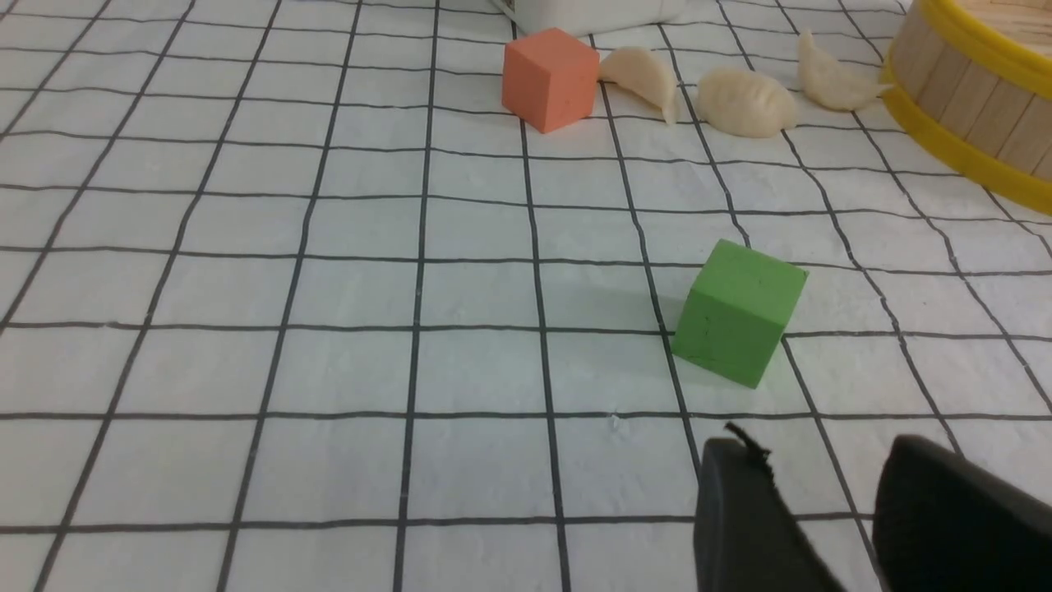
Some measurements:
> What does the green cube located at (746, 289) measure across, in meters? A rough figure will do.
Approx. 0.03 m
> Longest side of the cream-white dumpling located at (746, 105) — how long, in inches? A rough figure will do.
Approx. 2 in
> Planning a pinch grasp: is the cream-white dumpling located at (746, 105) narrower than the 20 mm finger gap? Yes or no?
No
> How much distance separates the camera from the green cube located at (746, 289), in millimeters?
Approx. 263 mm
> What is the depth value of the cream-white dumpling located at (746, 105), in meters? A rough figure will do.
Approx. 0.40 m
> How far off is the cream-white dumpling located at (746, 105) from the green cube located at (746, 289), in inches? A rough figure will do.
Approx. 7 in
